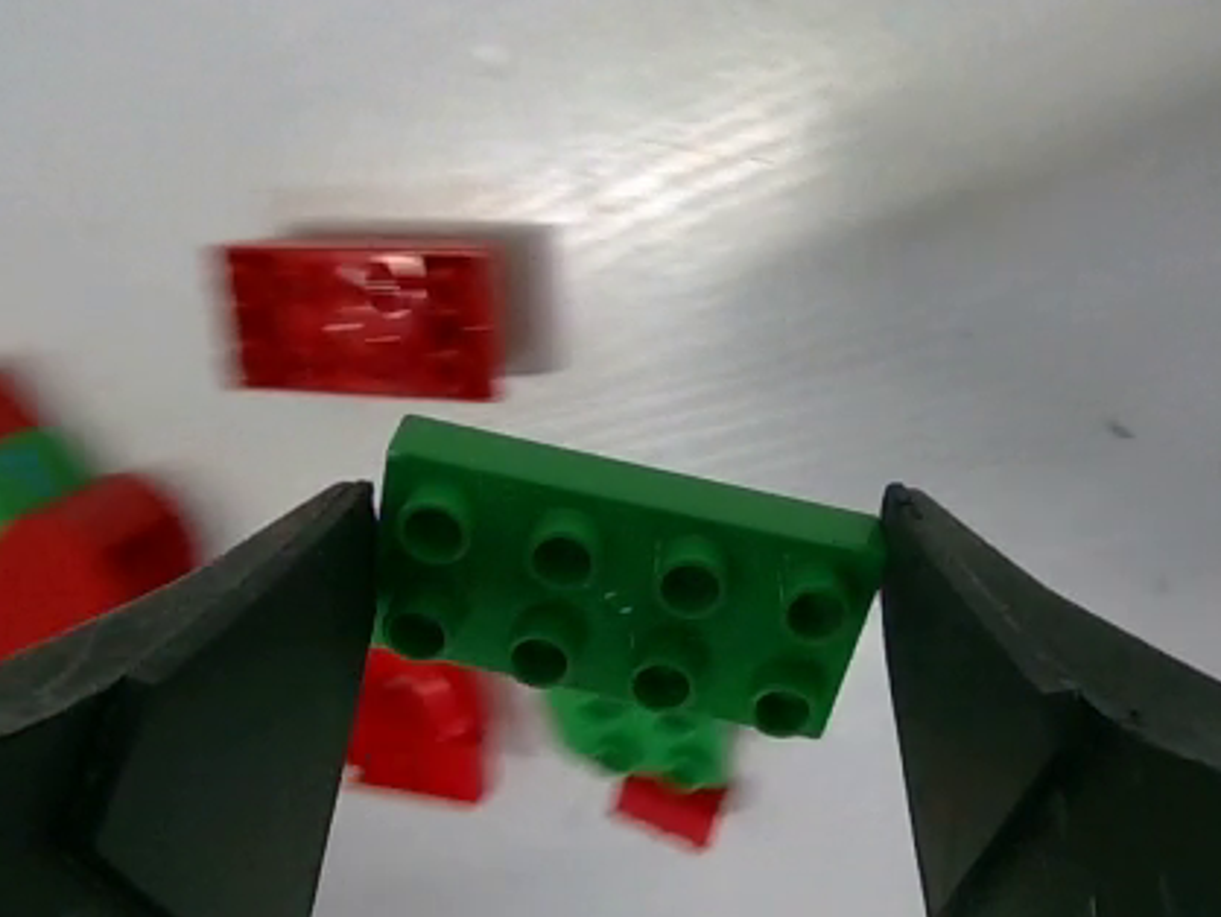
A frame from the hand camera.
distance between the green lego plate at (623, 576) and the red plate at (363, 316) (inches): 4.5
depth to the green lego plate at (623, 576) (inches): 5.6
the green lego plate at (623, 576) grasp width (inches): 1.2
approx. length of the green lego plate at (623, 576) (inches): 2.4
